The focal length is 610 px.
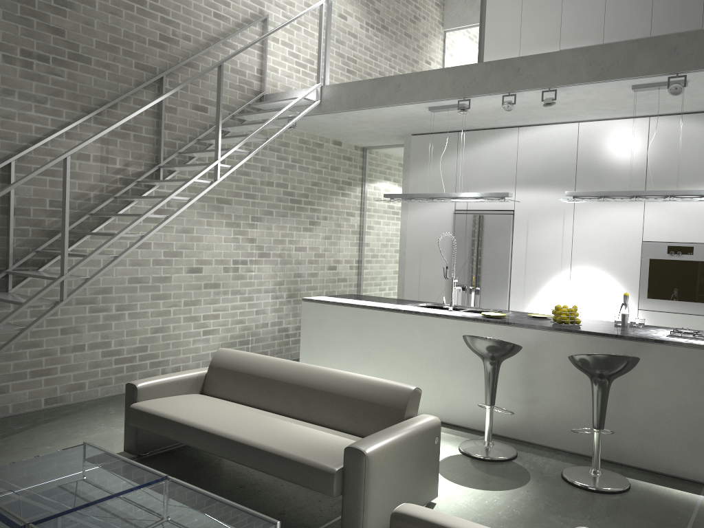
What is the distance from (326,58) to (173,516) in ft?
17.1

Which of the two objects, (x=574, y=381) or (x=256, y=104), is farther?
(x=256, y=104)

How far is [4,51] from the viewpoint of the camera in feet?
16.2

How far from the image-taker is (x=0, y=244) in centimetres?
500

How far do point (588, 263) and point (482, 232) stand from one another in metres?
1.25

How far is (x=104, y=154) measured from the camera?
18.7 ft

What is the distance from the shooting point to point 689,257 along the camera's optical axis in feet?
19.6

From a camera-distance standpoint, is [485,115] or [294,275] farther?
[294,275]

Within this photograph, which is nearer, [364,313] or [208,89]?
[364,313]

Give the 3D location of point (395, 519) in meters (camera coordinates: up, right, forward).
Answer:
(-1.01, 0.17, 2.41)

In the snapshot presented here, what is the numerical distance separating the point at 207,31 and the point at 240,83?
2.19ft

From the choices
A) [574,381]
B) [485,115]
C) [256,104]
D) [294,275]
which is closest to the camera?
[574,381]

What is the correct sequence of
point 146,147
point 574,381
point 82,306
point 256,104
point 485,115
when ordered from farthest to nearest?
point 256,104 → point 485,115 → point 146,147 → point 82,306 → point 574,381

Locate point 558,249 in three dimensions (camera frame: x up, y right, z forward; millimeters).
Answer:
(163, 2279, 6725)

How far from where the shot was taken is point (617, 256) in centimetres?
637

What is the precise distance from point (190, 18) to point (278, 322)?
3675 millimetres

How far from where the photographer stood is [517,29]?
918 cm

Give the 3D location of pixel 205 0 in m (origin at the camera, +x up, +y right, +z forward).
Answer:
(2.83, -1.58, 6.55)

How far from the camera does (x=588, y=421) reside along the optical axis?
4707 mm

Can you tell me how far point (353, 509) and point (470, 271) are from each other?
452 centimetres

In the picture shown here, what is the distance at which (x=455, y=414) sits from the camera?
537cm

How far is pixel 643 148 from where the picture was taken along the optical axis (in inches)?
244

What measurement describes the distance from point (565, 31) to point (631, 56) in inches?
170
